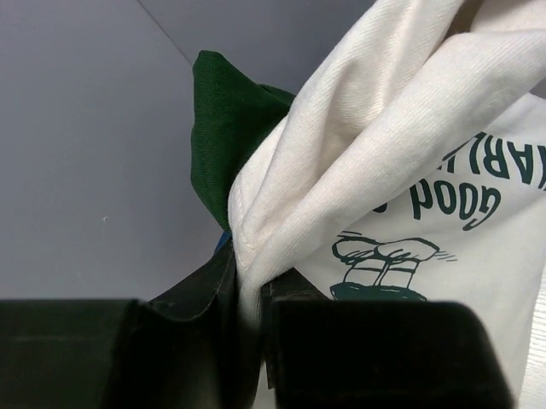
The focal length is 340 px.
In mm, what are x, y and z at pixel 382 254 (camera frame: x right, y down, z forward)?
(63, 25, 180)

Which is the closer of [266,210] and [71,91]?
[266,210]

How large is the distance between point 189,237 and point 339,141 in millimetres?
283

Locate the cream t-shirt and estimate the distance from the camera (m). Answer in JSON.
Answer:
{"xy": [400, 171], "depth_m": 0.089}

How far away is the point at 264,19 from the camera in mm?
246

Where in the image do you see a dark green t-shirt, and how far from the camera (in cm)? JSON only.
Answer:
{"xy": [223, 128], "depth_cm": 13.2}

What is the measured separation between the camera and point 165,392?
0.149 ft

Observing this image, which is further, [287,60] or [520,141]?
[287,60]

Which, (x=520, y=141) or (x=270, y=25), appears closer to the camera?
(x=520, y=141)

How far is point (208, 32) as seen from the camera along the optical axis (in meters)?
0.273

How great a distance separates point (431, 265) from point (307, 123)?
140 mm

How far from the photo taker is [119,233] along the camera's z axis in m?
0.279

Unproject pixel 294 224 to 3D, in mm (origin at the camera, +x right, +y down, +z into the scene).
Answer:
(8, 5, 91)

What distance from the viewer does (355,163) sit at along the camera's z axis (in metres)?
0.088

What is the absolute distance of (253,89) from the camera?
13.7cm

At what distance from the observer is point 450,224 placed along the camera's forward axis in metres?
0.190

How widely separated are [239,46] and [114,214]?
0.173m

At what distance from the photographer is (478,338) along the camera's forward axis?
0.033 metres

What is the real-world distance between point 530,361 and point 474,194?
9.1 centimetres
